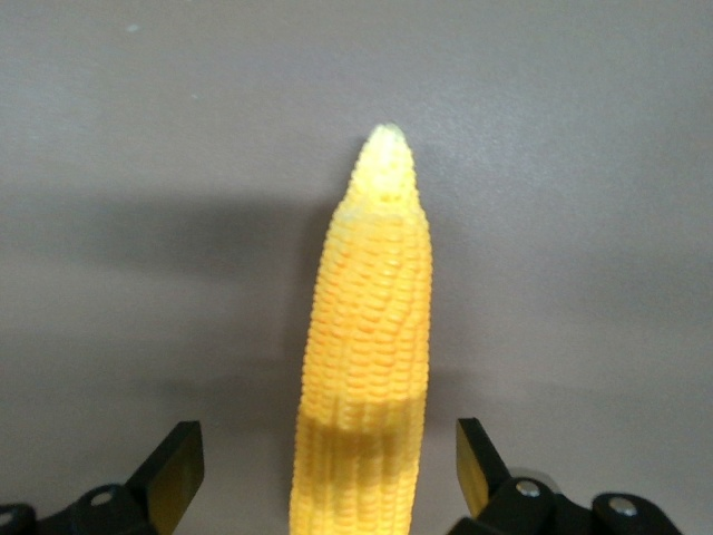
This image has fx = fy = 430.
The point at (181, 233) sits 17.0 centimetres from the camera.
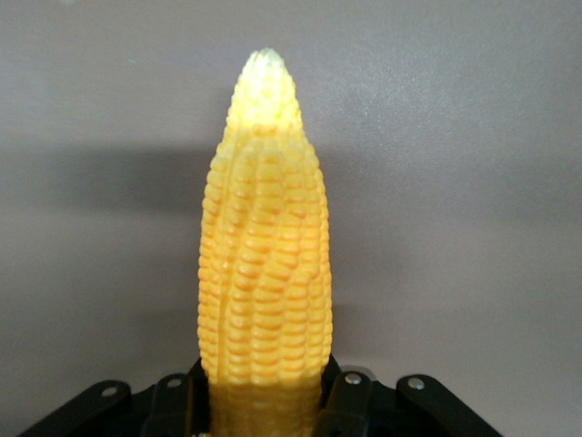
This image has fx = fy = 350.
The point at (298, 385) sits 11.4 centimetres from the camera.
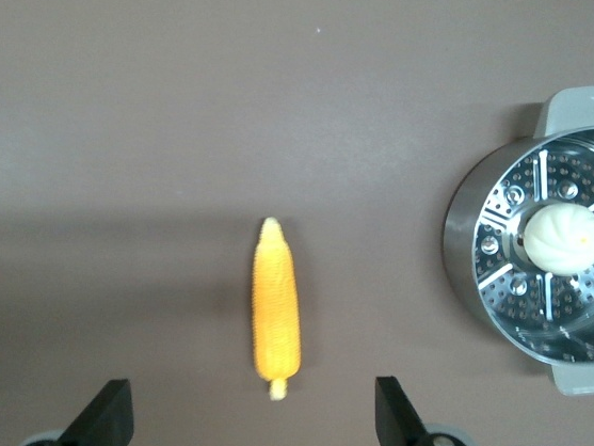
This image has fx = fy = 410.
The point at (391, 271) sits 48.1 centimetres from the camera.
